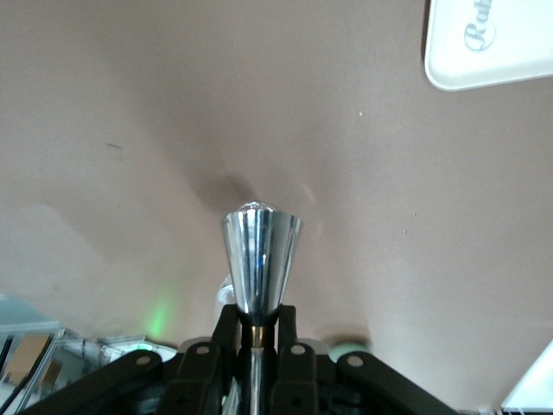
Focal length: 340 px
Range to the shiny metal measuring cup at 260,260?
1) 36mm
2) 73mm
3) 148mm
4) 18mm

3

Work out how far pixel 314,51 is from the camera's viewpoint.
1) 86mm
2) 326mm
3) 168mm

2

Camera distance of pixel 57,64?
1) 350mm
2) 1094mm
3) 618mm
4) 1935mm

1

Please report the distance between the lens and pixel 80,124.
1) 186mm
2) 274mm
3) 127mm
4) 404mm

4

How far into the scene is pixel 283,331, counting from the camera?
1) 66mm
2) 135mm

2

